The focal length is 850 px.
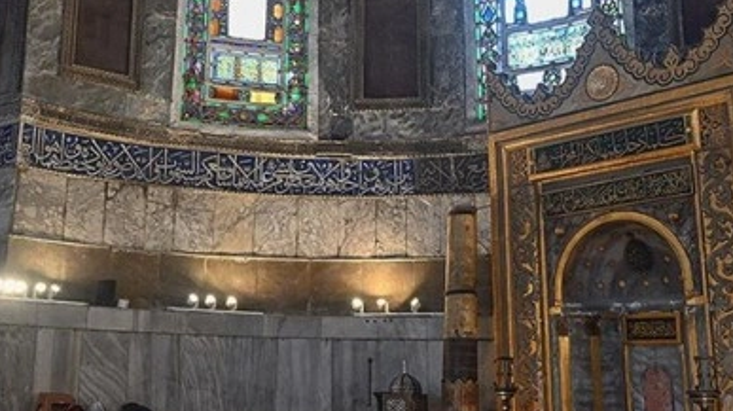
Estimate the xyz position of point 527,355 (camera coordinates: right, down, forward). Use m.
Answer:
(1.69, 1.58, 9.02)

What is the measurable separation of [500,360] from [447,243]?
4.59 ft

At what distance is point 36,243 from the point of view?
9.10m

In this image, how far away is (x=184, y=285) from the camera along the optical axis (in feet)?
32.7

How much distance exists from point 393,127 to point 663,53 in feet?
10.9

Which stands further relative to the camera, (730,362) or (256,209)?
(256,209)

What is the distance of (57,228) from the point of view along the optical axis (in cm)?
931

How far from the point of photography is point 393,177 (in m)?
10.7

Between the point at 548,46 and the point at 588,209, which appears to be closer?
the point at 588,209

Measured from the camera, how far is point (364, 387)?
32.6 feet

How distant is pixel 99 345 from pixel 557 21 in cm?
683

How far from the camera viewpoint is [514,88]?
9849 mm

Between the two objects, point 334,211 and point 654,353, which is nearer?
point 654,353

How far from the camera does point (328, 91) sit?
11186 millimetres

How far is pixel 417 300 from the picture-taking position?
10.3 metres

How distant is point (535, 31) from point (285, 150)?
3.53 metres

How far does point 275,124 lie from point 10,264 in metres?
3.82

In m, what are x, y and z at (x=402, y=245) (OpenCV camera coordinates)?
(0.43, 0.49, 10.48)

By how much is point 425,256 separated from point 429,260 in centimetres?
7

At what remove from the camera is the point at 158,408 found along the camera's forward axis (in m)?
9.28

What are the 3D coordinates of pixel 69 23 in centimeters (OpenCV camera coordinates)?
(-353, -216, 993)
